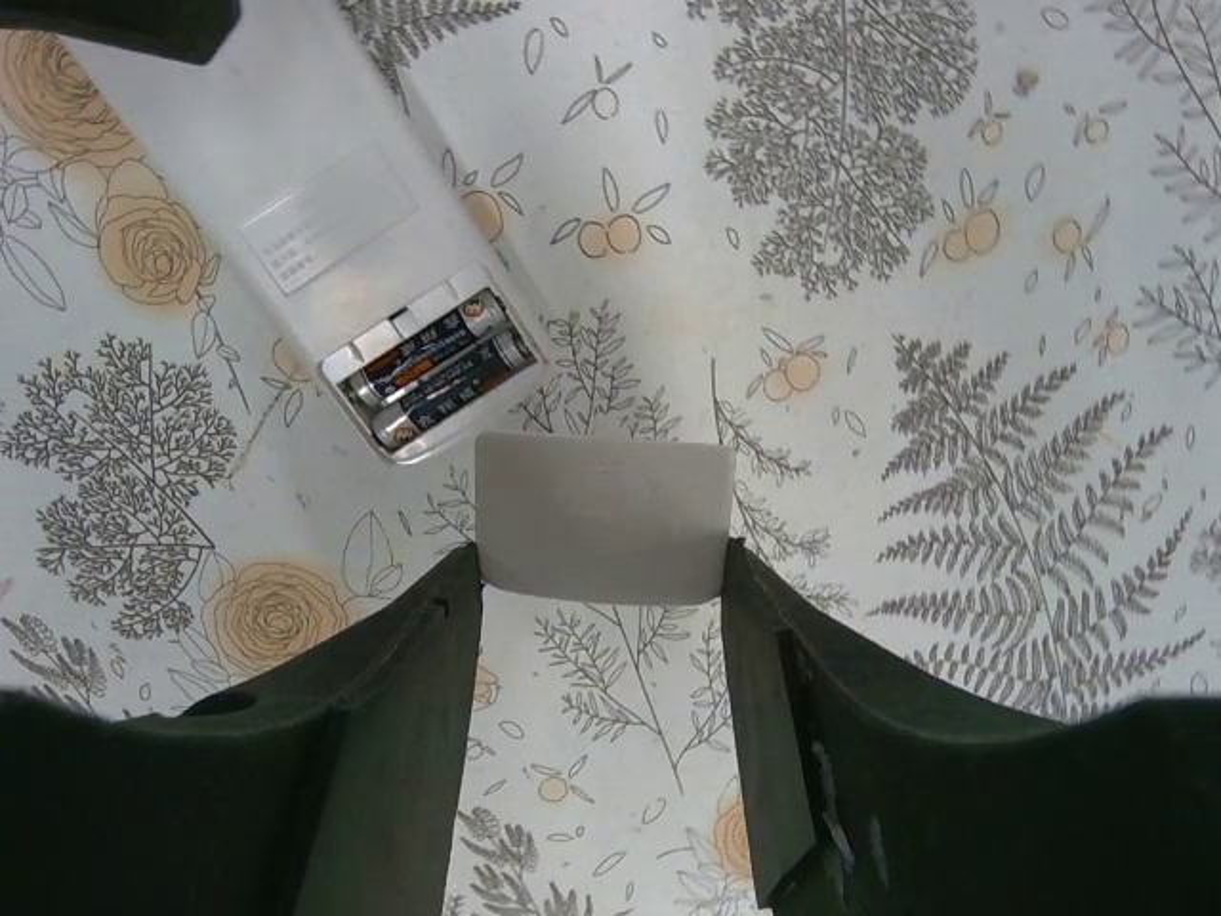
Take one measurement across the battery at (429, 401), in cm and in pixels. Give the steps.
Actual size ≈ 4.5 cm
Endpoints: (375, 436), (523, 342)
Size in the image = √((523 - 375)² + (436 - 342)²) = 175 px
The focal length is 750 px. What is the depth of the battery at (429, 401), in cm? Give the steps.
Depth = focal length × actual size / size in the image = 750 × 4.5 / 175 = 19.3 cm
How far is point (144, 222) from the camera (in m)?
0.18
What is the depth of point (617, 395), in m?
0.20
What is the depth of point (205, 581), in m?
0.21
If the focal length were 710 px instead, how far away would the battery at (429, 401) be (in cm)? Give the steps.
Depth = focal length × actual size / size in the image = 710 × 4.5 / 175 = 18.3 cm
